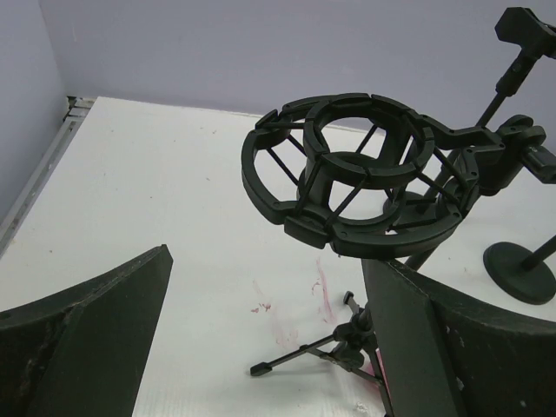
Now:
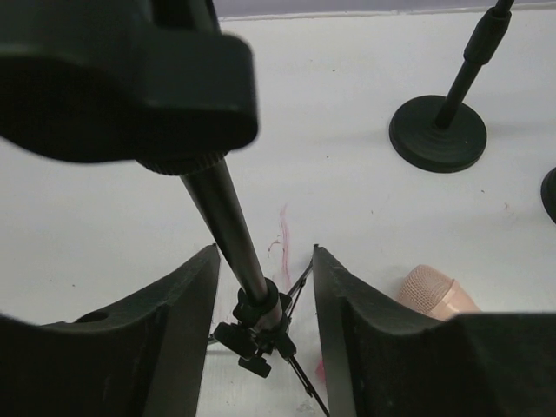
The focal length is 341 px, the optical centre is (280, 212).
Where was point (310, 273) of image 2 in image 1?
[345, 308]
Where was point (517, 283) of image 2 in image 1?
hidden
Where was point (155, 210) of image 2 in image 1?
[216, 252]
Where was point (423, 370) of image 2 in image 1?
on the gripper
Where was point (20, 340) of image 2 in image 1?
on the gripper
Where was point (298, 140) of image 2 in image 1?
hidden
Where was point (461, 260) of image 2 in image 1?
hidden
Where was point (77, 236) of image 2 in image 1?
hidden
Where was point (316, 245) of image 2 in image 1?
[347, 288]
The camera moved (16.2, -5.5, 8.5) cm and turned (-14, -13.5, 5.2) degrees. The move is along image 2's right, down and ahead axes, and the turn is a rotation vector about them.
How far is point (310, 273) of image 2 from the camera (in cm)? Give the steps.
Same point in image 1: (345, 308)
Lens distortion: small
Without the rotation = (345, 308) rotated by (14, 13.5, -5.2) degrees = (435, 216)
Parallax in x = 435 - 310 = 125 px
Pixels from centre = 435 - 280 = 155 px
Depth = (focal length * move right - pixels from centre * move ahead) / parallax = (341 * 16.2 - 155 * 8.5) / 125 = (5524.2 - 1317.5) / 125 = 4206.7 / 125 = 33.7 cm
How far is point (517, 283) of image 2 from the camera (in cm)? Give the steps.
Same point in image 1: hidden, so can't triangulate
Estimated depth: about 32.0 cm
